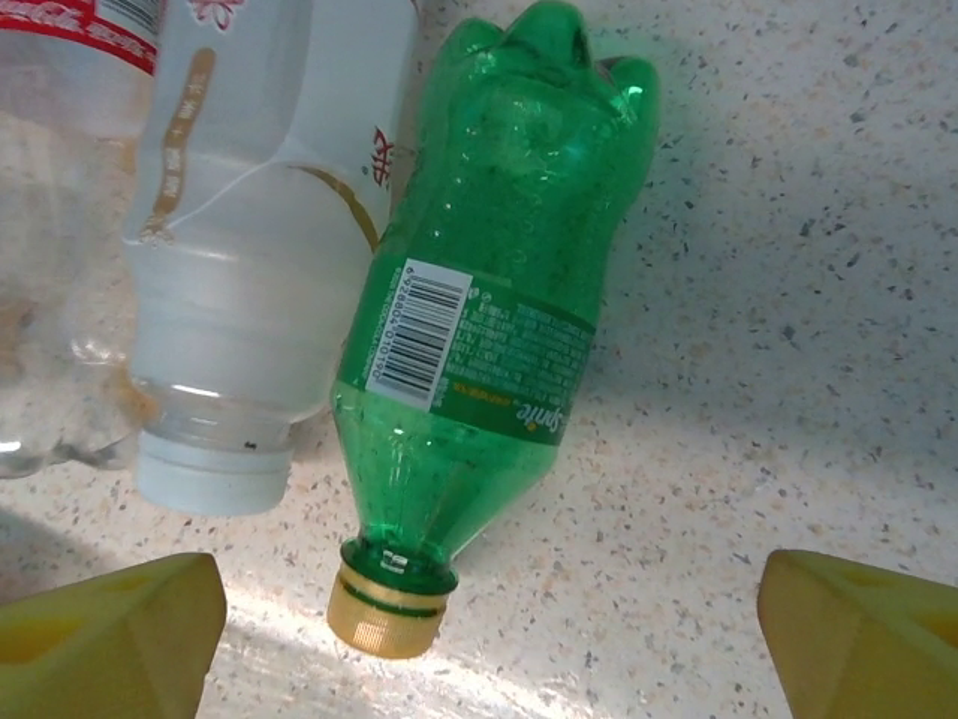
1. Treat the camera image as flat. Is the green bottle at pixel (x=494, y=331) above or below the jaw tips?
The green bottle at pixel (x=494, y=331) appears above the jaw tips in the camera image.
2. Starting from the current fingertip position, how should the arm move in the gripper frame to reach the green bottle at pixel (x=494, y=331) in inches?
Shift 0.1 inches right, 0.9 inches up and 1.9 inches forward.
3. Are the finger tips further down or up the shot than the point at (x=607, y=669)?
The finger tips are further up in the shot.
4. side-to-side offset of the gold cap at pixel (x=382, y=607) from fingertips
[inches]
Should be 1.0 inches left.
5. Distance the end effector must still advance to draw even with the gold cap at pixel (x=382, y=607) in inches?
1.4 inches along the approach axis.
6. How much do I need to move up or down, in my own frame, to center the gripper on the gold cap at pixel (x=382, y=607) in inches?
Estimate: 1.8 inches down.
